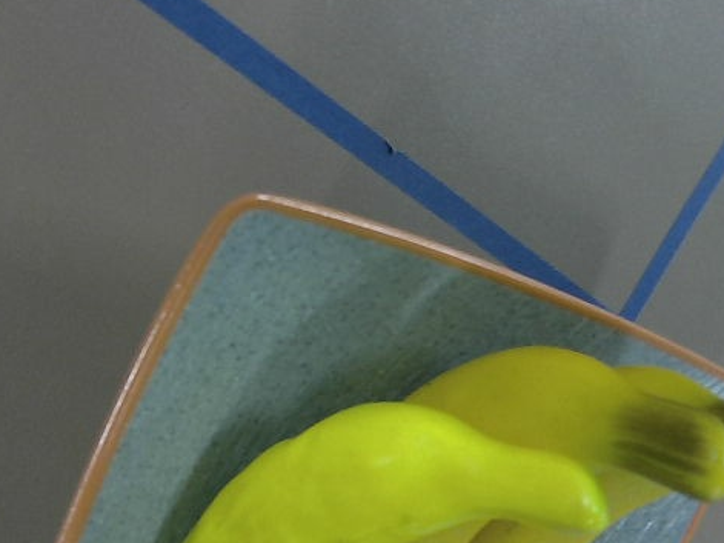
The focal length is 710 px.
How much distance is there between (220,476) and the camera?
0.182 metres

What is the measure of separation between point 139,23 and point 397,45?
78 millimetres

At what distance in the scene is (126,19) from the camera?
0.633ft

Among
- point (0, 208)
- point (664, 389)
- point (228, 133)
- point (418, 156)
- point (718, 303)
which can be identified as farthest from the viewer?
point (718, 303)

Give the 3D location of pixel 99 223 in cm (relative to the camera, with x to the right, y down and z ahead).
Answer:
(-7.4, -1.3, 20.2)

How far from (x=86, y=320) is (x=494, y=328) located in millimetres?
117

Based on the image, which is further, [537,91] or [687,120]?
[687,120]

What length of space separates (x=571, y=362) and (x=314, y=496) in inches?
2.60

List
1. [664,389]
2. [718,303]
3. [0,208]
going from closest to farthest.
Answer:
[664,389]
[0,208]
[718,303]

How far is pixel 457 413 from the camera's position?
0.162 metres

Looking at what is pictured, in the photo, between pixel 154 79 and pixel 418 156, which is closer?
pixel 154 79

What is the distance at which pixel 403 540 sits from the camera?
5.78 inches

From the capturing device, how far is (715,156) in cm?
29.8

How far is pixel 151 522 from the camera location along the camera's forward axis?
173 mm

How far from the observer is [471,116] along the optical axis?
24.4cm

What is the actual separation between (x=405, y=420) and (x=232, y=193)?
9.9 cm

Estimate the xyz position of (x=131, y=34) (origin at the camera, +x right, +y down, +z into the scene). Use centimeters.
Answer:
(-6.2, -6.4, 19.4)

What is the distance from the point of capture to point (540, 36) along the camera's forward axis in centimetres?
24.8

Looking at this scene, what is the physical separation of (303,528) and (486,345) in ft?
0.257

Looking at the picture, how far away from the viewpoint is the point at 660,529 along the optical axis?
25.3cm

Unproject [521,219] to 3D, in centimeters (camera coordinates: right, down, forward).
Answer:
(5.9, -1.9, 26.4)

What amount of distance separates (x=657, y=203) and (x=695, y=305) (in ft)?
0.187
